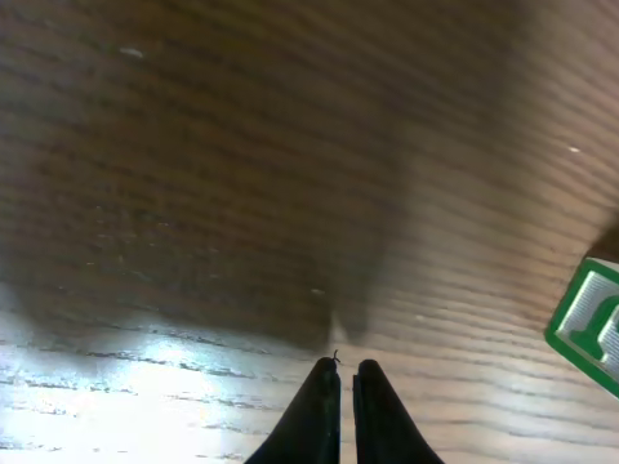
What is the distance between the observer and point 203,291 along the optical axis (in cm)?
8.9

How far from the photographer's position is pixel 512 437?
142 mm

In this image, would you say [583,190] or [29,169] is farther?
[583,190]

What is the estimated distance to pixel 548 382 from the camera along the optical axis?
5.34 inches

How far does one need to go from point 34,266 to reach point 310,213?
5.1 centimetres

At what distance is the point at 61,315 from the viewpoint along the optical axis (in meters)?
0.083

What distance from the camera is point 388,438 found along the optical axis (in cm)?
5.9

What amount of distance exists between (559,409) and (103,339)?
5.91 inches

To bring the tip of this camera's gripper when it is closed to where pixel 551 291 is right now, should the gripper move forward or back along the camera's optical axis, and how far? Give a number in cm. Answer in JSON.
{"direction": "forward", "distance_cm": 2.4}

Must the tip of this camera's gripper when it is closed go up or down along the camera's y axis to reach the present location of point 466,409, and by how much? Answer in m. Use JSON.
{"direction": "down", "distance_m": 0.022}

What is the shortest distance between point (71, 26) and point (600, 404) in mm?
197

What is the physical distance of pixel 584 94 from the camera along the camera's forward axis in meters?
0.096

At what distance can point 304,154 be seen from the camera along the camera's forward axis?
84mm

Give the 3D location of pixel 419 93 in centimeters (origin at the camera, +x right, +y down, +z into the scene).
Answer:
(2.3, -2.9, 8.5)

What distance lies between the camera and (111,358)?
0.291 feet

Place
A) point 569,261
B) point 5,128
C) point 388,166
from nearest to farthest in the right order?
point 5,128
point 388,166
point 569,261

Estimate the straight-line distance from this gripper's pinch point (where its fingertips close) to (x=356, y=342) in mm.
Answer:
13

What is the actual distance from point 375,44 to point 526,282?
79 millimetres

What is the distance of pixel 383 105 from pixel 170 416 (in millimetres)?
84

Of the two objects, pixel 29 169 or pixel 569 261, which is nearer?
pixel 29 169

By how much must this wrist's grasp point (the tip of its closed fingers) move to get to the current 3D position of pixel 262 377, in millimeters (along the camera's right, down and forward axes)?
(-19, 1, 6)

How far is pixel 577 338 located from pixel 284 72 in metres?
0.108

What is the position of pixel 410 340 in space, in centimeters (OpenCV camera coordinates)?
(2.7, 2.9, 11.0)

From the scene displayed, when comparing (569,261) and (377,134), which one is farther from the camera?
(569,261)

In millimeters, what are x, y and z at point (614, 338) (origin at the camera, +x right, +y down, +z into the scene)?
(82, 29, 104)

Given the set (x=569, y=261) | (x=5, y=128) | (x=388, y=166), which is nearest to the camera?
(x=5, y=128)

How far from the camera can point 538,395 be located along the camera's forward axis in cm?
13.7
